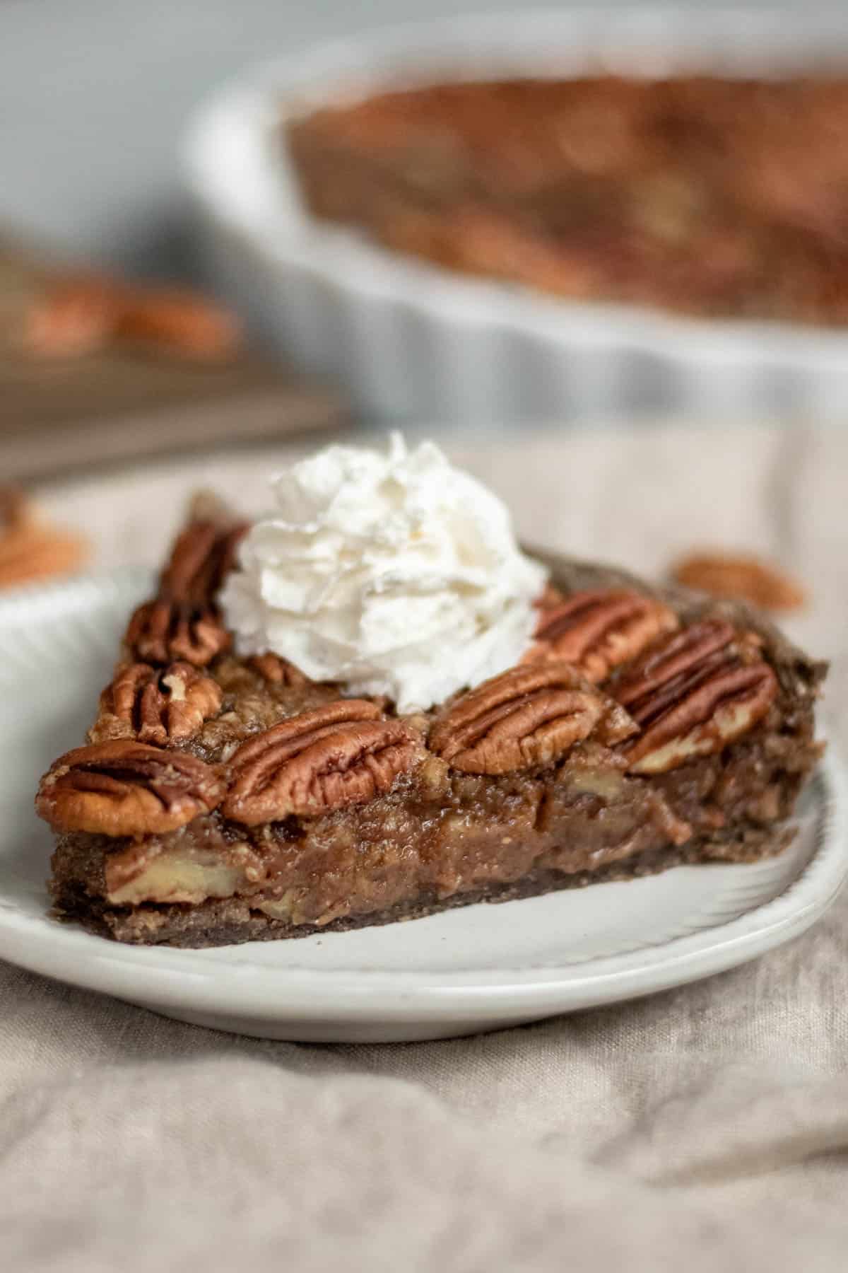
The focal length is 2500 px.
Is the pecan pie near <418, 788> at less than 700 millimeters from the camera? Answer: yes
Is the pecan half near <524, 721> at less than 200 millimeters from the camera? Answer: no
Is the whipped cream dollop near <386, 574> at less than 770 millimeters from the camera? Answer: yes
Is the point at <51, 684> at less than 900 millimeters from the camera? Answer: yes
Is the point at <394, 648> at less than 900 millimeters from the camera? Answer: yes
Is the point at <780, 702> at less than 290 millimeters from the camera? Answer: no
